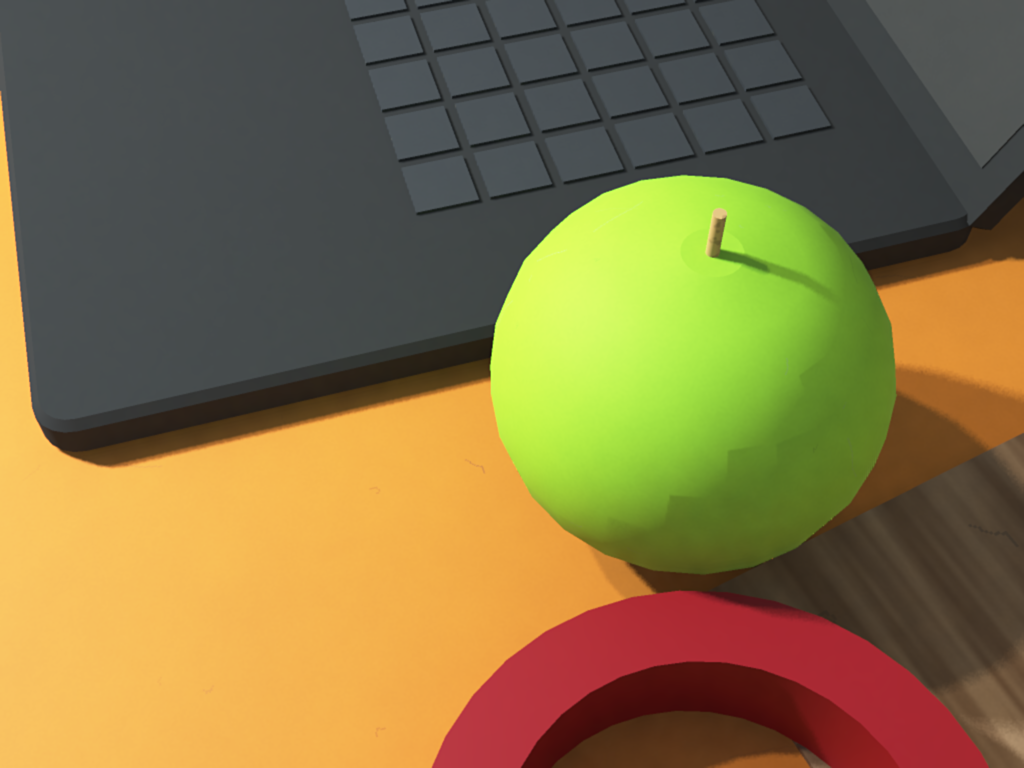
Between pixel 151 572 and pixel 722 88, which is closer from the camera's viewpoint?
pixel 151 572

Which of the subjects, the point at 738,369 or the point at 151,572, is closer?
the point at 738,369

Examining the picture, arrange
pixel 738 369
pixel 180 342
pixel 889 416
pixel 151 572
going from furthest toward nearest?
pixel 180 342 → pixel 151 572 → pixel 889 416 → pixel 738 369

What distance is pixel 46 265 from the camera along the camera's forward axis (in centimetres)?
32.0

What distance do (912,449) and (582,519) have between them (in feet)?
0.311

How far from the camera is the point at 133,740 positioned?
26.4cm

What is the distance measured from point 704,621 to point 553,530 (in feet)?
0.165

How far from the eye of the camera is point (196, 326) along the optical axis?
1.014 ft

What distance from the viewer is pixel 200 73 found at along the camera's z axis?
1.179 feet

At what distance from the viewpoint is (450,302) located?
1.028 feet

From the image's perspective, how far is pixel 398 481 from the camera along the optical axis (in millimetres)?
299

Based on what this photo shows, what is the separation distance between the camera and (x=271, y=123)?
0.348 meters

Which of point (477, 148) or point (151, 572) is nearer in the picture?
point (151, 572)

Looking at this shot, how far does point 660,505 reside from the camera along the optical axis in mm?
238

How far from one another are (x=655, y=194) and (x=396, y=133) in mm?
112

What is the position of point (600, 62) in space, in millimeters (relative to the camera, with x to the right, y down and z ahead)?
(24, -87, 361)

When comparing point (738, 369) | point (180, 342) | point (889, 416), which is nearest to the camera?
point (738, 369)

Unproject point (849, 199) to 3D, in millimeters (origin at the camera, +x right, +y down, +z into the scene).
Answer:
(84, -46, 333)

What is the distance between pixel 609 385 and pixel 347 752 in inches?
3.62

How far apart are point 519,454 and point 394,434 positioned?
2.28 inches

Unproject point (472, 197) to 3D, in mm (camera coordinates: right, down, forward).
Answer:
(-10, -46, 332)

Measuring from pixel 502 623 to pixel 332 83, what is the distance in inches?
6.27

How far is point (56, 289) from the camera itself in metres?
0.315
